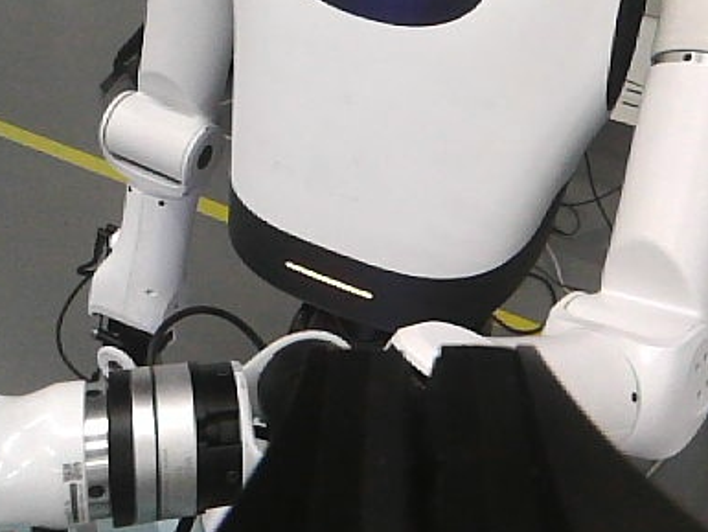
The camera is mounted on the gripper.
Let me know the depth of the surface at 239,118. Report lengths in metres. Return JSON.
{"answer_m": 0.697}

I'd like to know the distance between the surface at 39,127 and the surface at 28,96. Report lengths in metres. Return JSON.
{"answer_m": 0.190}

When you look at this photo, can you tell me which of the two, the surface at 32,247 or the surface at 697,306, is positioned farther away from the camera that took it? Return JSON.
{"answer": "surface at 32,247"}

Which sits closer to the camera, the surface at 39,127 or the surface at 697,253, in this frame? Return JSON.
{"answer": "surface at 697,253"}

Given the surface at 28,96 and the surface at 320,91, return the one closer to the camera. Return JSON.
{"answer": "surface at 320,91"}

